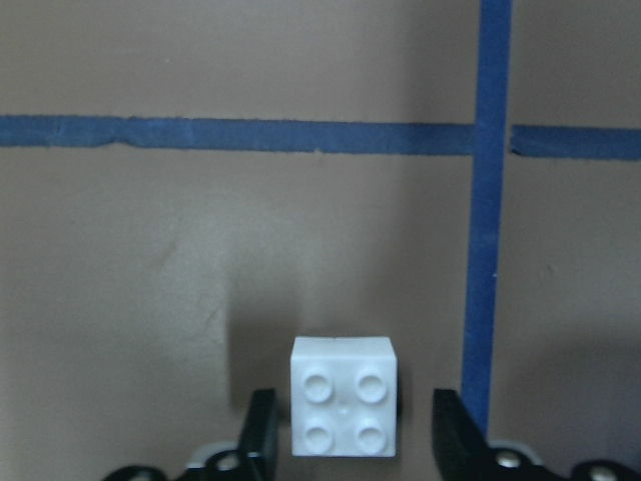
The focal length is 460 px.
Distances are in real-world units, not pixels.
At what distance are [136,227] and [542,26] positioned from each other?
151mm

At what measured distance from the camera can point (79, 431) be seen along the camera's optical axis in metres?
0.17

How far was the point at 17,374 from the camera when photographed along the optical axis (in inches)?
6.50

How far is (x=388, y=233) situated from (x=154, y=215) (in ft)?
0.26

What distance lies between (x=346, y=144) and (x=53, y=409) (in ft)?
0.46

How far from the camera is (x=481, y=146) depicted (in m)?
0.16

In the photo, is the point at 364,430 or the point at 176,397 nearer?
the point at 364,430

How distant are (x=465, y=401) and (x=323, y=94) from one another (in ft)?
0.38

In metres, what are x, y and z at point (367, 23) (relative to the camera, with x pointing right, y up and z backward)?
(0.014, 0.072, -0.152)

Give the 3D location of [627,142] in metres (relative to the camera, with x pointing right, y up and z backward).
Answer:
(0.102, 0.033, -0.155)

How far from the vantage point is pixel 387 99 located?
154 mm

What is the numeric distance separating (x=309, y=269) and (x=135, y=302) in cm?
6.2

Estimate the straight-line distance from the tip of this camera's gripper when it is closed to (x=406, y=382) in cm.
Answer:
1.9

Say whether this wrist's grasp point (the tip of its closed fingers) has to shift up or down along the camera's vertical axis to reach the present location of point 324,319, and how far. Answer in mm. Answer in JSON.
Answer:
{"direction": "up", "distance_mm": 31}

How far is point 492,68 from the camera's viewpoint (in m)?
0.15

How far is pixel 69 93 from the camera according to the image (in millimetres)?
155

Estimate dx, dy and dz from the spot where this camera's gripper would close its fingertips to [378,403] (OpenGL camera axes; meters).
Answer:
(0.005, 0.007, 0.015)

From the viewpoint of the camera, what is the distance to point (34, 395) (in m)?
0.17

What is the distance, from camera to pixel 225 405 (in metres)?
0.17

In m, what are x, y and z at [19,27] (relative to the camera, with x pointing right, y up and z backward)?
(-0.101, 0.071, -0.153)

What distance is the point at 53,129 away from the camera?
6.16 inches

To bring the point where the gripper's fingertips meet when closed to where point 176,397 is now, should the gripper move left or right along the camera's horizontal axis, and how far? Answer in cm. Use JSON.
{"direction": "left", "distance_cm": 6.5}

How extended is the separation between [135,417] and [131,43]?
12.9cm
